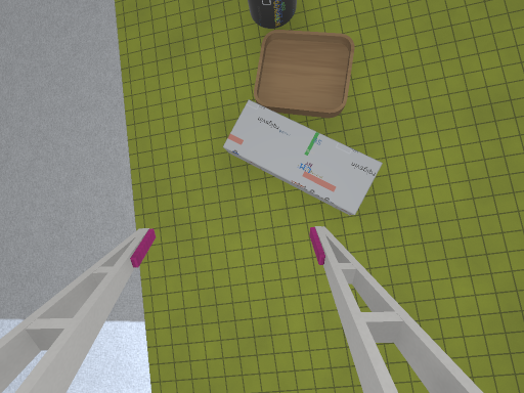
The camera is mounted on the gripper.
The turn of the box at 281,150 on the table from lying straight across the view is 29 degrees.
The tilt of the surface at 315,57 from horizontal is 0 degrees.
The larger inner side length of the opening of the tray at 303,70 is 9 cm.
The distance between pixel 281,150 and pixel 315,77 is 10 cm.
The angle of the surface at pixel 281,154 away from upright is 90 degrees.
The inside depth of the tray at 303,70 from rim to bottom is 1 cm.
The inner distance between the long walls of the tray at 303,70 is 8 cm.
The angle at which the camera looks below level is 82 degrees.
